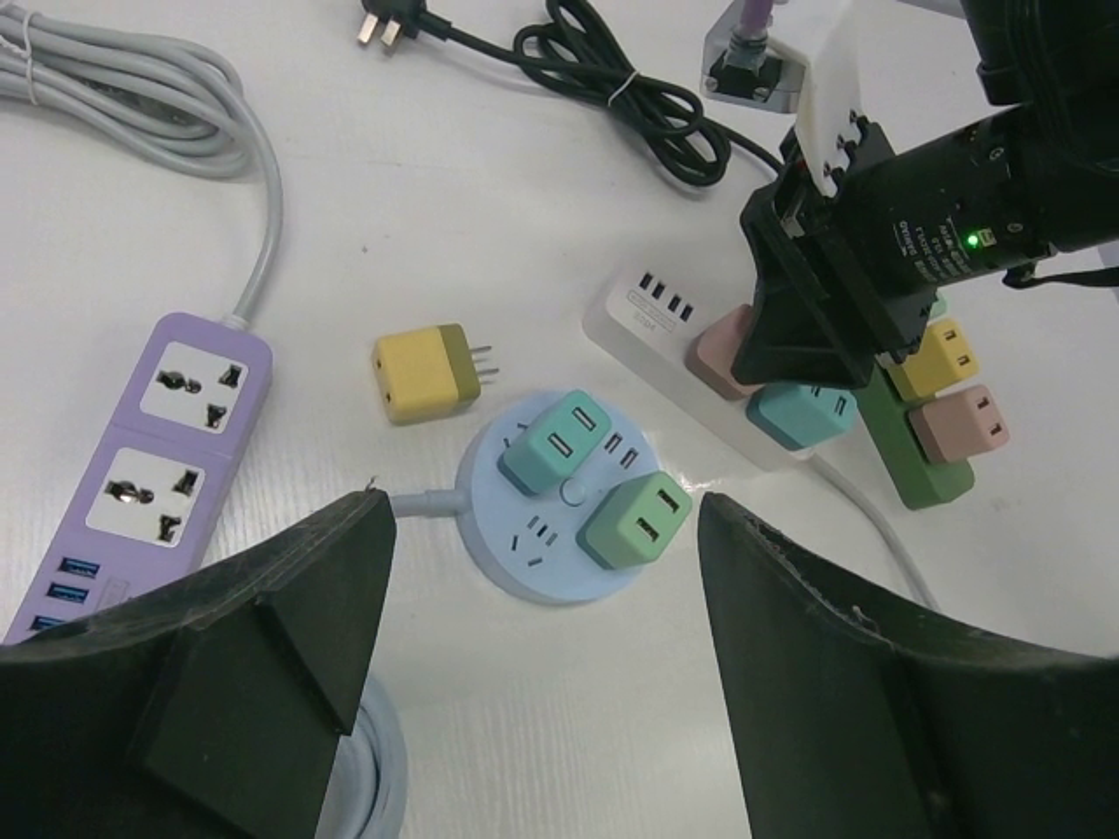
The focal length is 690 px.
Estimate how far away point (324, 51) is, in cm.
39.2
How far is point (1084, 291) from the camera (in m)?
0.659
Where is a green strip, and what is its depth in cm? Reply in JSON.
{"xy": [927, 485], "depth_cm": 46.0}
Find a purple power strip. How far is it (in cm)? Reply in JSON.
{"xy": [133, 533], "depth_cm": 26.5}
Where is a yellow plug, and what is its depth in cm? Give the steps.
Position in the image: (429, 376)
Endpoints: (379, 384), (477, 362)
Apparent size = sqrt((477 - 379)^2 + (384 - 362)^2) = 100 px
Real size: about 4.9 cm
Distance = focal length * real size / apparent size = 690 * 4.9 / 100 = 33.8 cm
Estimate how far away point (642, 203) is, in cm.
45.6
